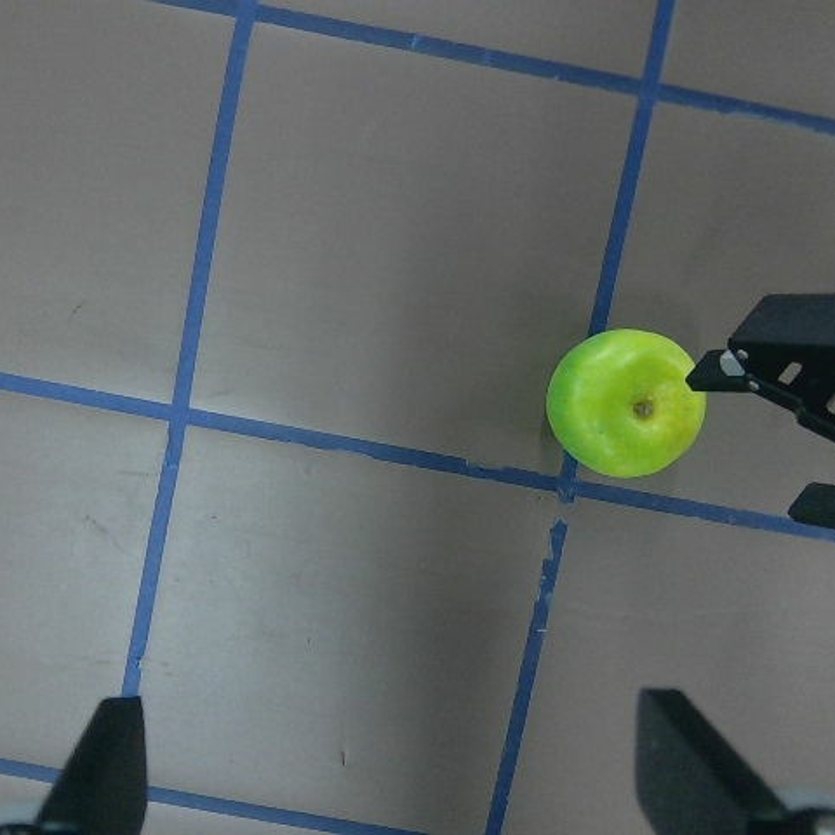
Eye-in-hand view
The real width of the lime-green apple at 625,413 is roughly 78 millimeters.
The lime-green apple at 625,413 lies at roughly 421 millimeters from the camera.
